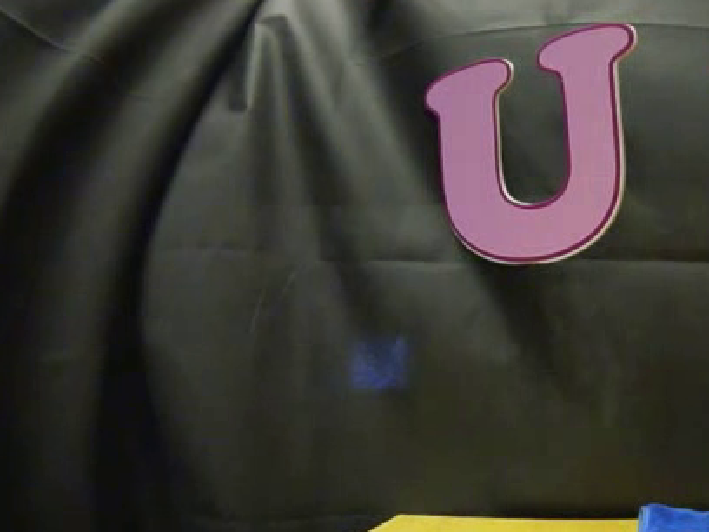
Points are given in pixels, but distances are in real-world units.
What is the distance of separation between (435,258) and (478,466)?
0.282 metres

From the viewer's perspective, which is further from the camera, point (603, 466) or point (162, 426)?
point (162, 426)

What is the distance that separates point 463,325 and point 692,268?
268 millimetres

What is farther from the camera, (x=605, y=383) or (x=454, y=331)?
(x=454, y=331)

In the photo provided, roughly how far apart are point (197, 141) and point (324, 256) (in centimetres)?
25.7

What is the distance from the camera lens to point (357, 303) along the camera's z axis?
68.6 cm

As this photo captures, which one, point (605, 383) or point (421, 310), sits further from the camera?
point (421, 310)

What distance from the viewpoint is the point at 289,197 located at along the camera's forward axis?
717 millimetres

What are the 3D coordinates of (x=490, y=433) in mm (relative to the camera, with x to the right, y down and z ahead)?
(152, 217, 604)

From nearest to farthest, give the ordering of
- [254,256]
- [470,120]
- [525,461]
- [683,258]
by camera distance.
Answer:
[683,258], [525,461], [470,120], [254,256]

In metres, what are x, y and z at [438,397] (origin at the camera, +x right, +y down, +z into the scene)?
(0.097, 0.172, 0.636)

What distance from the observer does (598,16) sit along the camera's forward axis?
62.0cm

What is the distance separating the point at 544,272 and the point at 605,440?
0.225m

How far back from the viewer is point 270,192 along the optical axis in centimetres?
71.4

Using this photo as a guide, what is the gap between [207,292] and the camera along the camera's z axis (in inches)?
26.13

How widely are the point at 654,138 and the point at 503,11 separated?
0.997 feet

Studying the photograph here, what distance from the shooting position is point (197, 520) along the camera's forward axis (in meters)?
0.595

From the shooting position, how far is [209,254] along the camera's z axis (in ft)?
2.216

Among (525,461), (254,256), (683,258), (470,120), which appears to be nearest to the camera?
(683,258)

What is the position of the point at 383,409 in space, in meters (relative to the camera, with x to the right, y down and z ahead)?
(0.031, 0.190, 0.656)

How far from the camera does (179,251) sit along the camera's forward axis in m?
0.668

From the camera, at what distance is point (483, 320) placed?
628mm

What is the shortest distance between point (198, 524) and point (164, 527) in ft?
0.155
